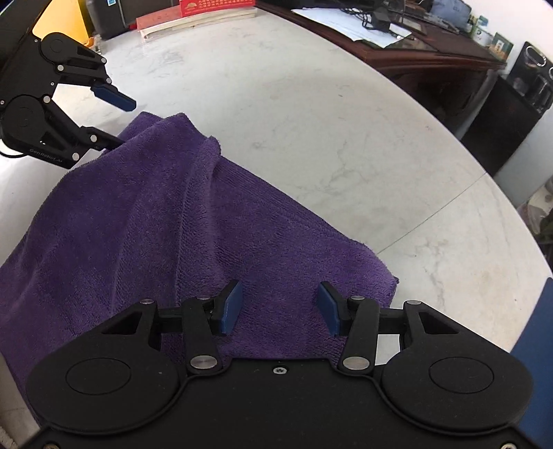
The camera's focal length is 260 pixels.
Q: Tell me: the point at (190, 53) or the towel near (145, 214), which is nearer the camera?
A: The towel near (145, 214).
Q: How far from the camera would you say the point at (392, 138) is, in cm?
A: 25.4 cm.
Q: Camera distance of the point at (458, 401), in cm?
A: 3.7 cm.
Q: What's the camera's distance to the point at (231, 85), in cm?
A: 28.9 cm.
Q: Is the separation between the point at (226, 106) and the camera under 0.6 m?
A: Yes.
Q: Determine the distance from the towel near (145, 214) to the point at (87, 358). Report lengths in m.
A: 0.150 m.
